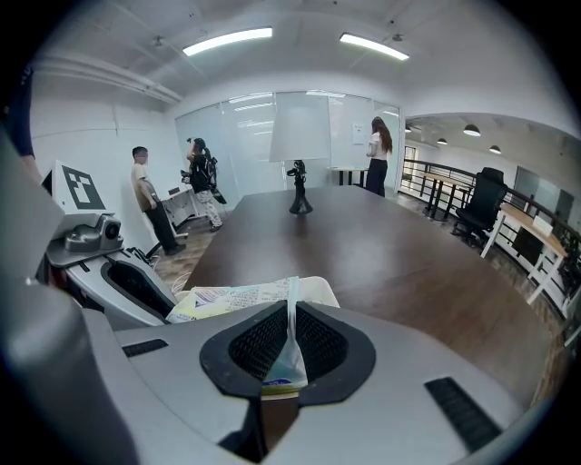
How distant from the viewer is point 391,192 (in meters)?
3.168

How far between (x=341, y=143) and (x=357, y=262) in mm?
3125

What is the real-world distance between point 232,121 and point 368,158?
300.0 centimetres

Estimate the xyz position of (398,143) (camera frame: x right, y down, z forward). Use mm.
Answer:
(2679, -2299, 2535)

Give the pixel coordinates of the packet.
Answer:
[236,298]

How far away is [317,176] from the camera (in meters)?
2.843

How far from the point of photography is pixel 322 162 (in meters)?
2.686

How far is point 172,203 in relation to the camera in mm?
2162

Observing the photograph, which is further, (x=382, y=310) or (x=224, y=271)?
(x=224, y=271)

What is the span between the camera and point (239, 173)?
2.637 meters

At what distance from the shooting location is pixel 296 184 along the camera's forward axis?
0.504 meters

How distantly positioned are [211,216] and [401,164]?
177.94 inches

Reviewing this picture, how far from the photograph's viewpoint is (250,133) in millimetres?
2252

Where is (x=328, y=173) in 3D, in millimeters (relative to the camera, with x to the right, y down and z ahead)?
(788, -1335, 2823)

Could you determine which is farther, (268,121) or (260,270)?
(268,121)

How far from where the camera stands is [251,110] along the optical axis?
202.2cm

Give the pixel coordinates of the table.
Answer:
(263, 232)

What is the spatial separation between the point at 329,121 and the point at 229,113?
199.7cm

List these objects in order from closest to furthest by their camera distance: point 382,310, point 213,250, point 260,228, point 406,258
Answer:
point 382,310 < point 406,258 < point 213,250 < point 260,228
